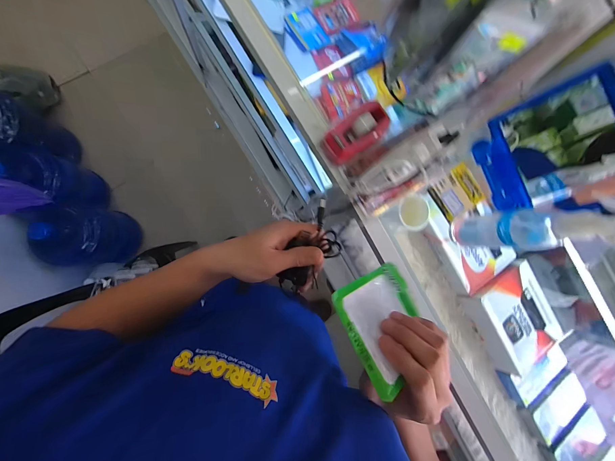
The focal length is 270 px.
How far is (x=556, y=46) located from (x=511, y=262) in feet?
1.801

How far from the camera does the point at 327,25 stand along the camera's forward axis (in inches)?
28.52

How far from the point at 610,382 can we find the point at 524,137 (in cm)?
128.0

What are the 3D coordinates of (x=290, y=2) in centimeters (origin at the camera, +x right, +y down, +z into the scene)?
(-4.3, -58.7, 69.4)

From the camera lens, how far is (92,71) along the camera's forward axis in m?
1.434

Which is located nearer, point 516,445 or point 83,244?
point 516,445

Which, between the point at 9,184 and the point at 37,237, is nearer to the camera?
the point at 9,184

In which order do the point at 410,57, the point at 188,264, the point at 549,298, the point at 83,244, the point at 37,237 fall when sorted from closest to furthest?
the point at 188,264 → the point at 410,57 → the point at 549,298 → the point at 37,237 → the point at 83,244

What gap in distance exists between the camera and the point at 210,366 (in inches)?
8.53

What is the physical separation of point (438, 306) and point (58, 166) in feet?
4.639

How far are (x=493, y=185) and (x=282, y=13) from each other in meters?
0.644

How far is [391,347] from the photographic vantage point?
255 mm

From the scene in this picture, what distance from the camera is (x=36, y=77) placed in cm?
127.5

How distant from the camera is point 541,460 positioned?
69.4cm

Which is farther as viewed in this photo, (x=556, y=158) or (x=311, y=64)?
(x=556, y=158)

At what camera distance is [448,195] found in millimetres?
438

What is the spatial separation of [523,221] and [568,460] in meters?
0.775

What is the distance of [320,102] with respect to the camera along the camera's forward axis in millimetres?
671

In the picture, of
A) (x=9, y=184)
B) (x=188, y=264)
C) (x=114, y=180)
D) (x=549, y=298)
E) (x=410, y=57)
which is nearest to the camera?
(x=188, y=264)

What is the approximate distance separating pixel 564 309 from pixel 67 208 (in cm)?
164.0

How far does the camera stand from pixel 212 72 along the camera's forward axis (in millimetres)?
1050

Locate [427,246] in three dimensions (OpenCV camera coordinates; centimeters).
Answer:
(30.1, 4.0, 67.5)

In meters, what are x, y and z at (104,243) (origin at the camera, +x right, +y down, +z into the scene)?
(-0.831, 0.055, 1.102)
